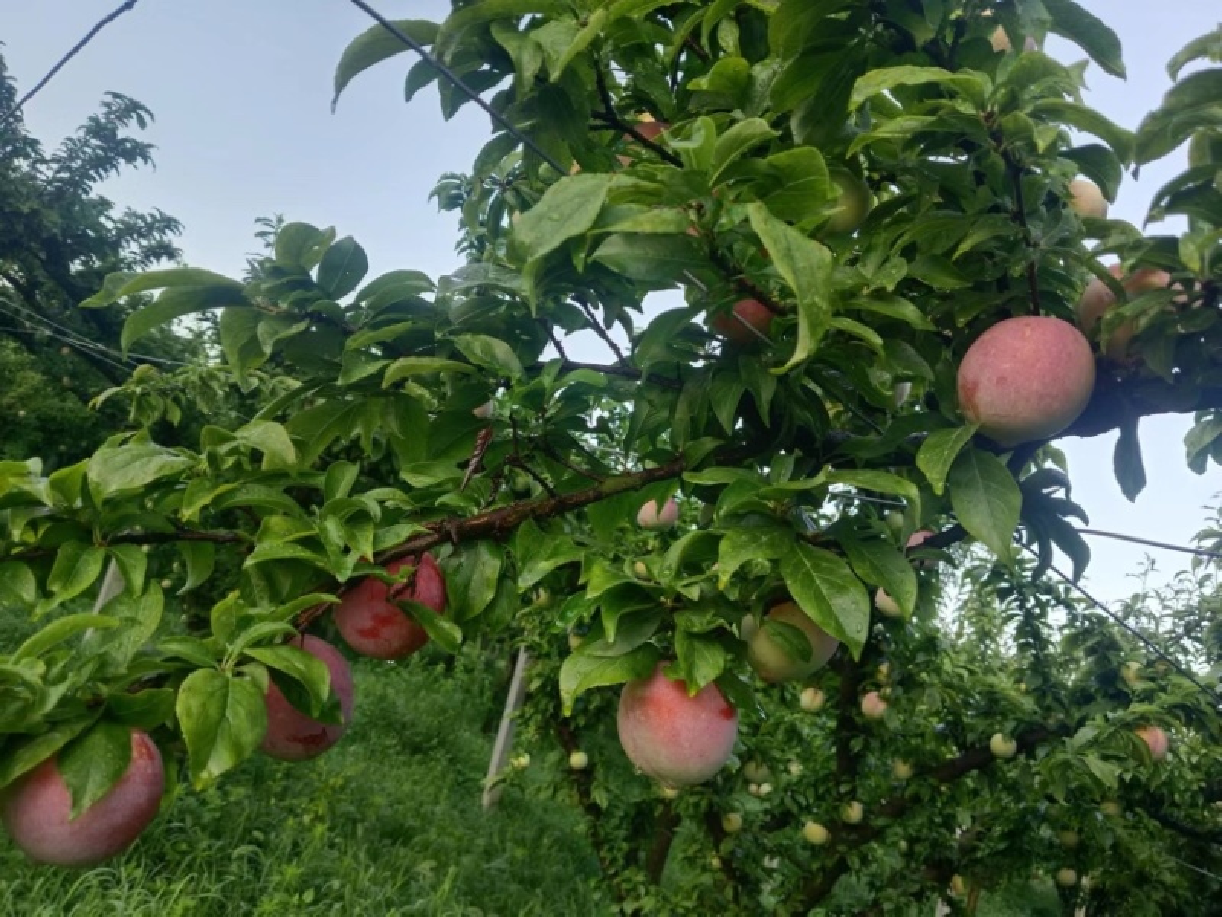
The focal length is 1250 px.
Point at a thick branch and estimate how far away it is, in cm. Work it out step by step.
Position in the image: (512, 520)
Edge pixels: (298, 615), (683, 462)
Span in the image = sqrt((683 - 298)**2 + (615 - 462)**2) = 414 px
Physical span ~ 21.8 cm
Depth = focal length * physical span / span in the image = 1250 * 21.8 / 414 = 65.8 cm
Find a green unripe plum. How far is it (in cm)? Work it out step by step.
Position in the image: (675, 729)
Edge pixels: (620, 702), (729, 755)
Span in the image = sqrt((729 - 620)**2 + (755 - 702)**2) = 121 px
Physical span ~ 5.8 cm
Depth = focal length * physical span / span in the image = 1250 * 5.8 / 121 = 59.9 cm
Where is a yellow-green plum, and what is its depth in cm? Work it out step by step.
Position in the image: (1027, 379)
Edge pixels: (964, 414), (1089, 344)
Span in the image = sqrt((1089 - 964)**2 + (414 - 344)**2) = 143 px
Physical span ~ 6.6 cm
Depth = focal length * physical span / span in the image = 1250 * 6.6 / 143 = 57.7 cm
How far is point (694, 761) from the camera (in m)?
0.60
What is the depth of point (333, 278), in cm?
62.6
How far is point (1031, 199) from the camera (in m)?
0.57
